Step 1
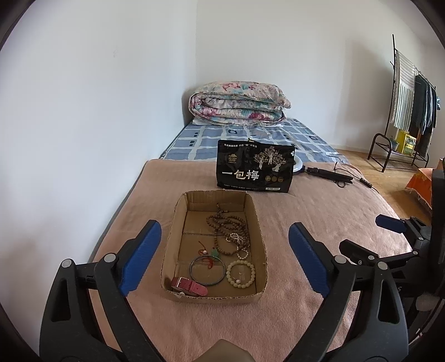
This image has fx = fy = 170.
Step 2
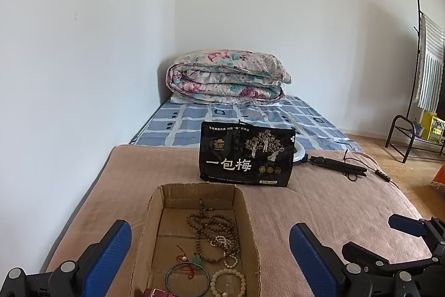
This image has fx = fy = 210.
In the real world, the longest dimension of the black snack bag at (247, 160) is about 23.9 cm.
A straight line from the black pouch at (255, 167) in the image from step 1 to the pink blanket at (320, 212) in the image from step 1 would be 24.4 cm long.
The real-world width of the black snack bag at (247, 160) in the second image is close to 15.2 cm.
